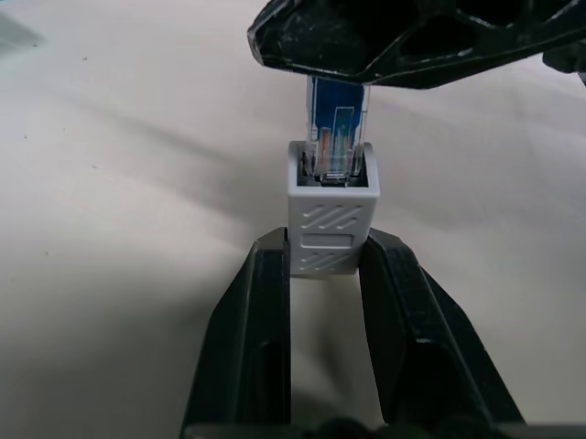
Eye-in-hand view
<question>How far away from the viewer does the point at column 29, row 283 sit? Round it.</question>
<answer>10 centimetres</answer>
<question>Which of the point at column 323, row 126 and the point at column 156, row 220 is at the greater distance from the camera?</question>
<answer>the point at column 156, row 220</answer>
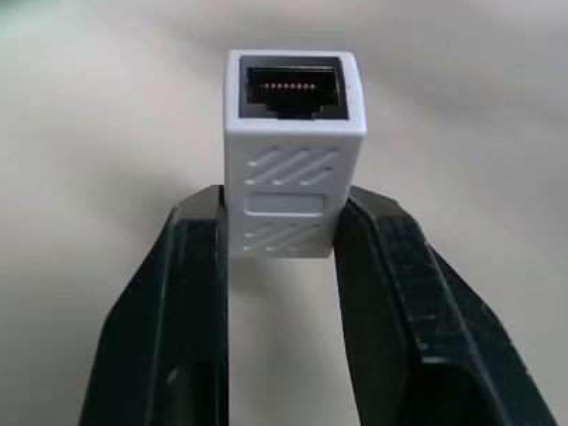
<question>How far away from the viewer does the point at column 231, row 137 sit? Round it.</question>
<answer>8 centimetres</answer>
<question>Which of the point at column 303, row 54 and the point at column 513, row 361 is at the greater distance from the camera?</question>
<answer>the point at column 303, row 54</answer>
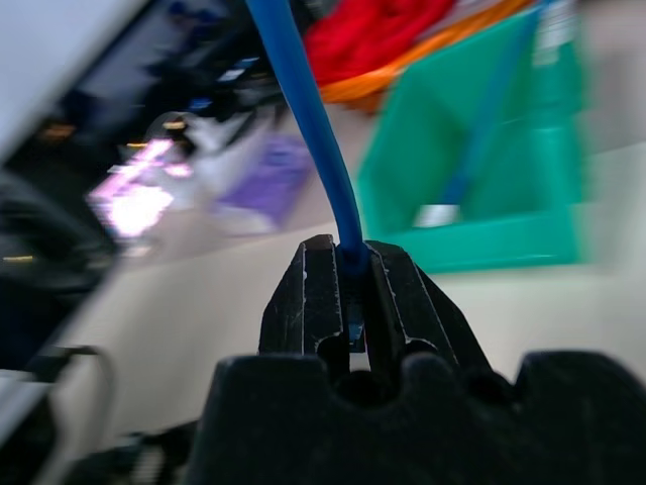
<question>How far away from the viewer does the point at column 537, row 137 sit? Round it.</question>
<answer>18 centimetres</answer>
<question>Which of the point at column 491, row 416 and the point at column 407, row 118 is at the greater distance from the camera?</question>
<answer>the point at column 407, row 118</answer>
